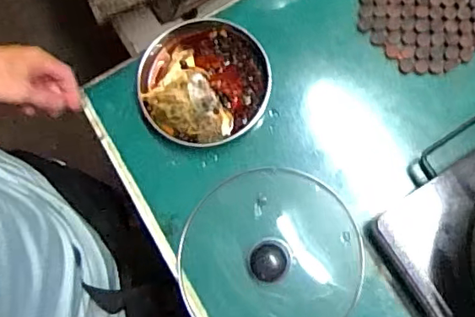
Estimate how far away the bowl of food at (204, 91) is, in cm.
66.5
